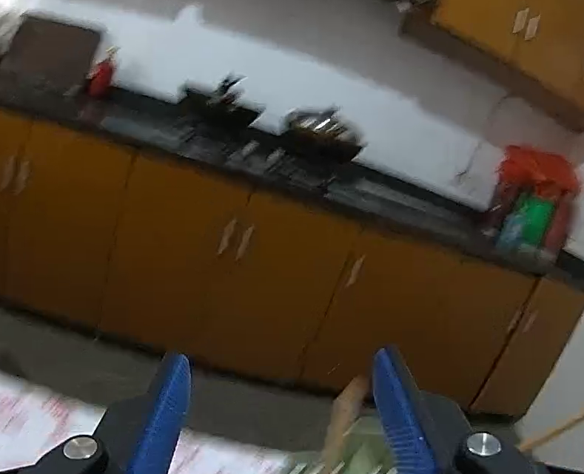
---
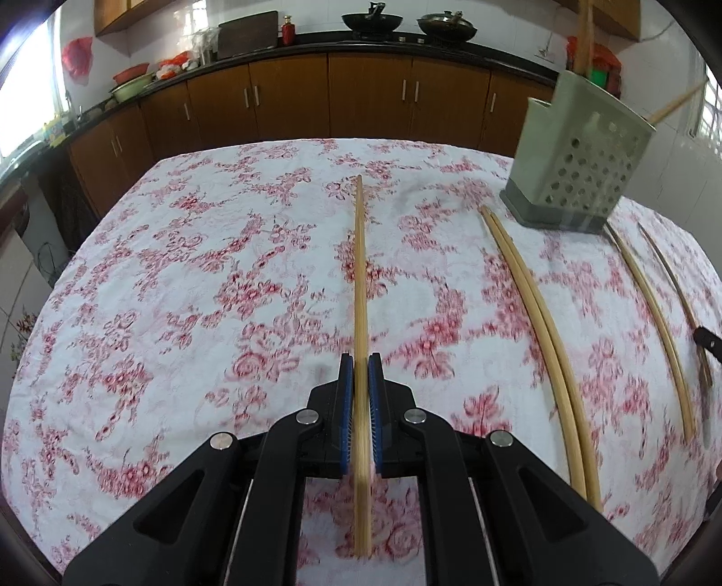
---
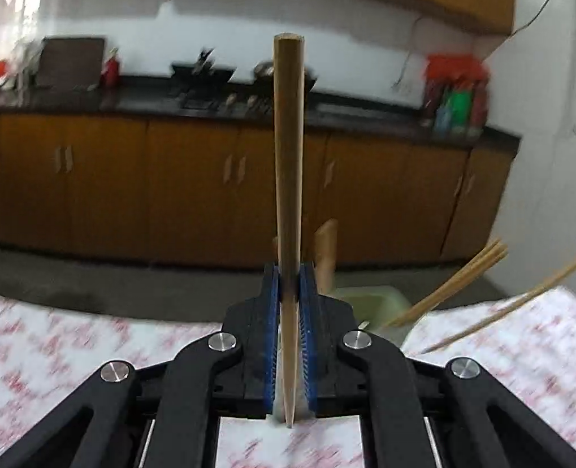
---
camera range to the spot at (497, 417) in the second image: 0.11 m
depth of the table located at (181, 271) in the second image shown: 0.17 m
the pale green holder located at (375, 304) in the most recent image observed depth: 0.37 m
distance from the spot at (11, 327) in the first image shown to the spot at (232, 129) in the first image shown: 1.06 m
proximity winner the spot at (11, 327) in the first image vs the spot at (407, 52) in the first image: the spot at (11, 327) in the first image
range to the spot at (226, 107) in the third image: 1.41 m
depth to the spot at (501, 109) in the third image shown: 1.77 m
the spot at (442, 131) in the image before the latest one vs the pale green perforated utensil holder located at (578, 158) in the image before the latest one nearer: the pale green perforated utensil holder located at (578, 158) in the image before the latest one
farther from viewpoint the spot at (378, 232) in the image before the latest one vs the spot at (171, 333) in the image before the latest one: the spot at (378, 232) in the image before the latest one
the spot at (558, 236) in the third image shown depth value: 1.41 m
